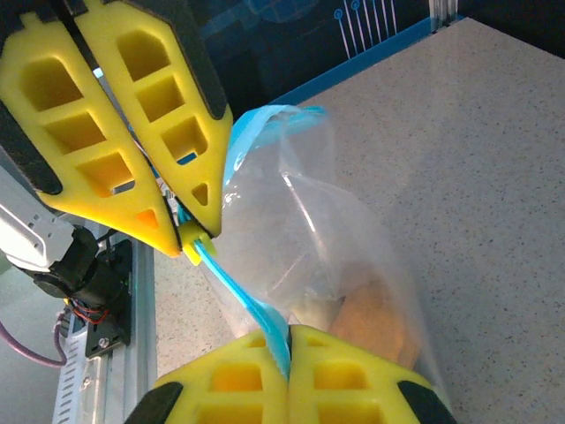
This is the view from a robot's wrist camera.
Could you tell me how far apart pixel 372,182 and pixel 84,115 really are (cm)? Digits only. 45.1
Is pixel 72,355 set back farther from the camera than pixel 482,221? Write 1 for yes and 0 for no. 1
Distance from pixel 493,73 to pixel 482,221 (cm)? Digits only. 28.7
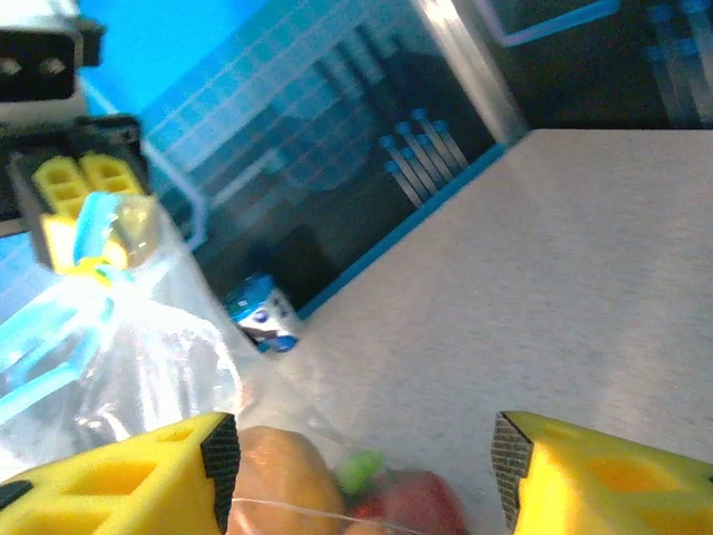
Could you tell me how far apart pixel 210,487 and pixel 365,133 really are (cm)? Digits only. 71.9
Is pixel 365,133 set back farther from the camera than pixel 210,487? Write 1 for yes and 0 for no. 1
Distance from pixel 290,187 to pixel 479,450 (cm)? Digits only. 53.5
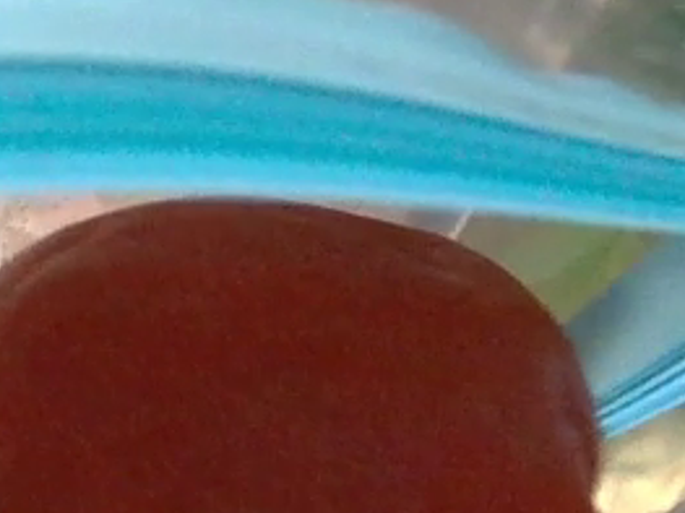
Could you tell me how far apart pixel 181,488 and pixel 378,350 really are (cm)? Digits only. 1.8
Distance from pixel 115,303 to pixel 71,417 (cm)? Digits only. 0.9
